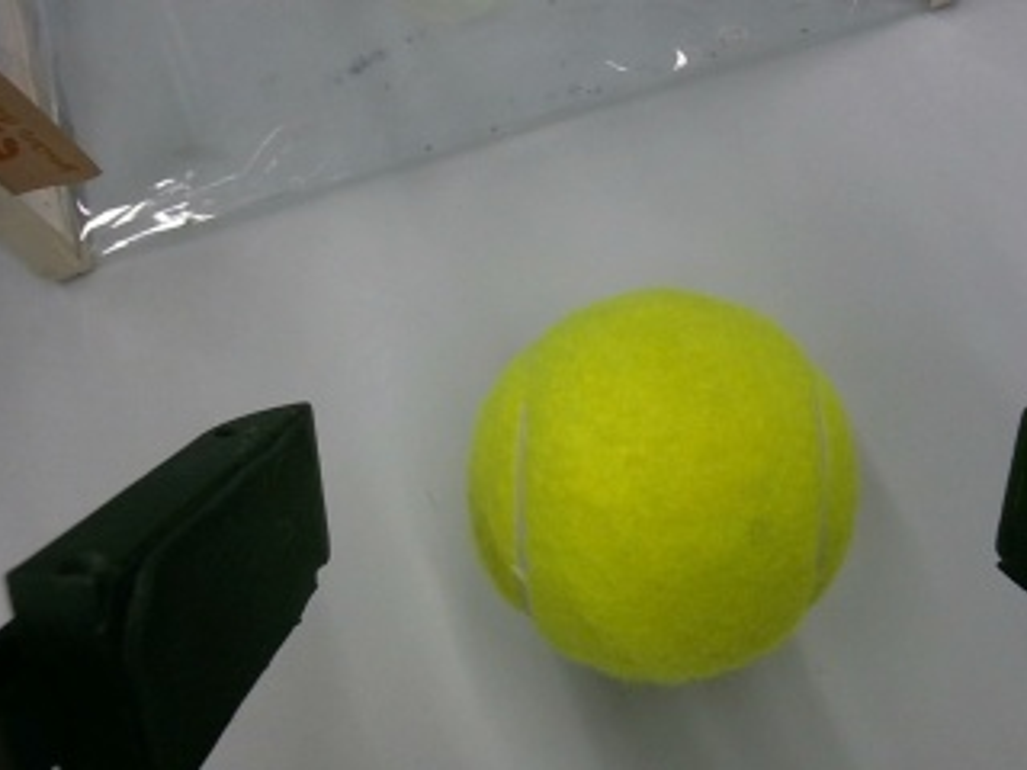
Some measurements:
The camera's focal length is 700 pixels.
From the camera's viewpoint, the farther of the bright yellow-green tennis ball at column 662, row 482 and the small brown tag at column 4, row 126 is the small brown tag.
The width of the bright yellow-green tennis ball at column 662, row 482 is 2.4 in.
